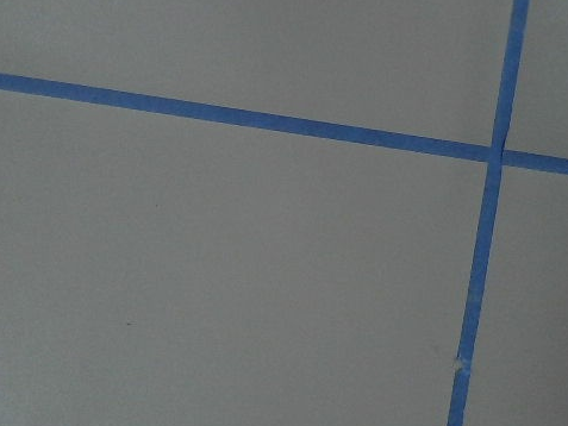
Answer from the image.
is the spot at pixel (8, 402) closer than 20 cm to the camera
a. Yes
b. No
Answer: b. No
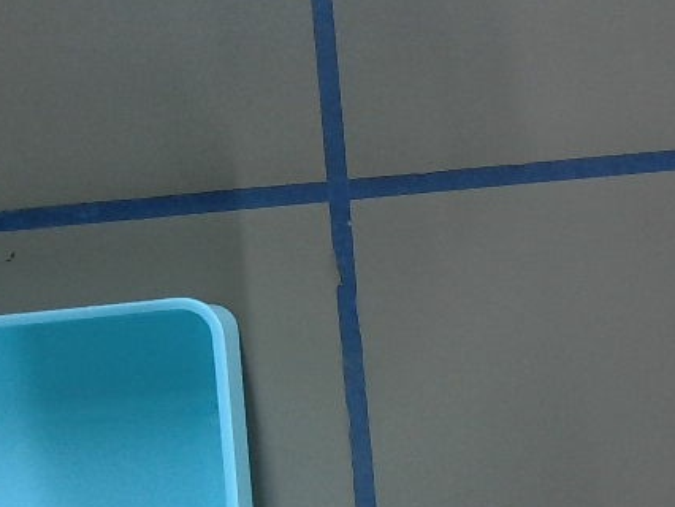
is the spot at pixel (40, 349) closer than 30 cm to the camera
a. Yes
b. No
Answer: b. No
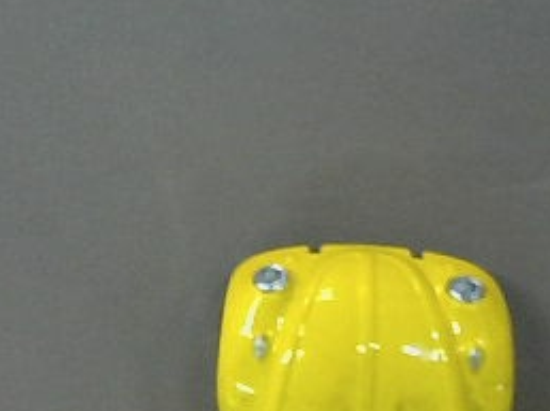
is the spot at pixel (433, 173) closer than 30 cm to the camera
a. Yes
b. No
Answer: a. Yes
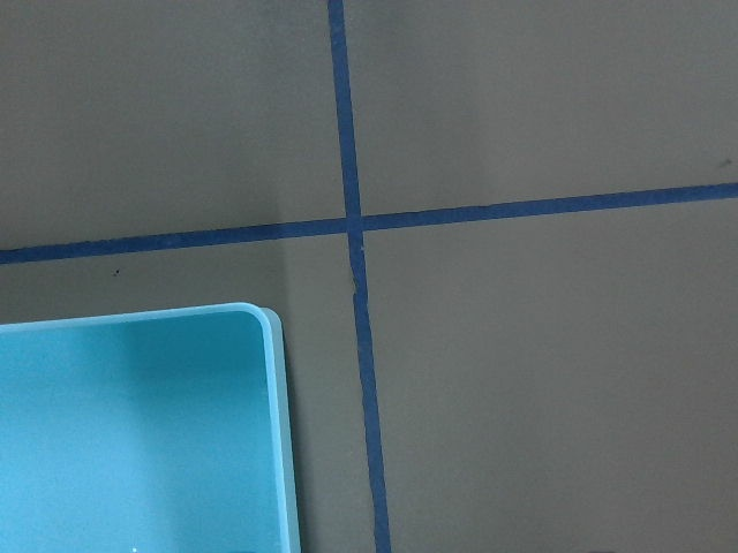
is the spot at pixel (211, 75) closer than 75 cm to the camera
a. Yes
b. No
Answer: a. Yes
